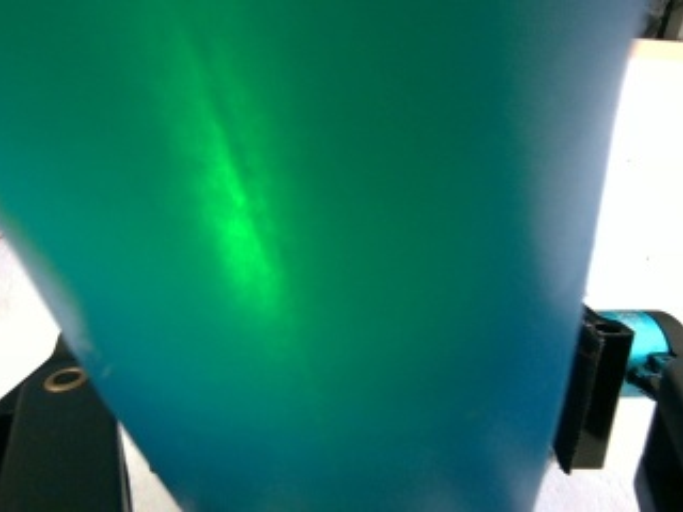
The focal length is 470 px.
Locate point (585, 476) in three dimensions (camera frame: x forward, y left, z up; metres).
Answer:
(0.137, -0.070, -0.063)

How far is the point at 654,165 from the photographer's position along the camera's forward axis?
0.779ft

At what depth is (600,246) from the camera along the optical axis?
0.202 meters

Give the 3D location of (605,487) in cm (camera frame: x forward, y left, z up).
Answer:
(13.4, -7.3, -6.5)

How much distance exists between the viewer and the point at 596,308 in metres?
0.179

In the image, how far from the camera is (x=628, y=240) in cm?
20.3

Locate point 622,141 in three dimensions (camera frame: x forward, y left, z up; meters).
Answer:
(0.256, -0.148, 0.061)

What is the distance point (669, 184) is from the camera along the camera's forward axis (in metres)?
0.226

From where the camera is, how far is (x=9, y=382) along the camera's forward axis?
0.605 feet

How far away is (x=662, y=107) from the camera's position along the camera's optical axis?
275mm

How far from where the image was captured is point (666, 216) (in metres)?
0.211

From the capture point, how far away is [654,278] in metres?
0.186
